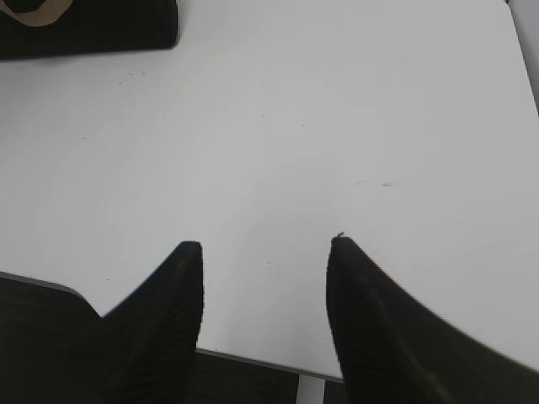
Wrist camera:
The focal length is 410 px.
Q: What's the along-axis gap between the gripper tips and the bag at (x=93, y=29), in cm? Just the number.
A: 36.6
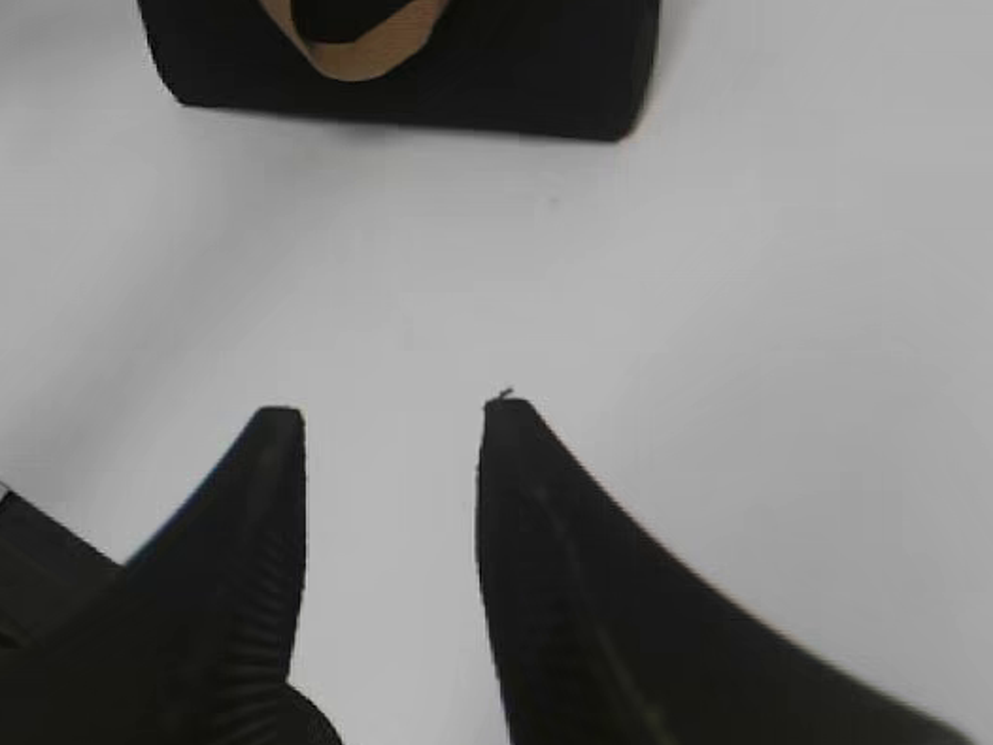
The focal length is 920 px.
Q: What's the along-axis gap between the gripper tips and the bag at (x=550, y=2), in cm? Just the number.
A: 31.8
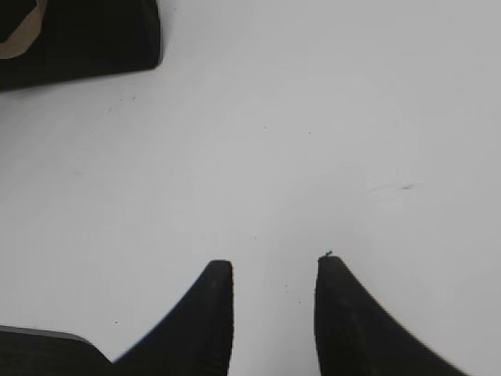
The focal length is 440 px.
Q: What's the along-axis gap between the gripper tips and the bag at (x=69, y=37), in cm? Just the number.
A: 35.7
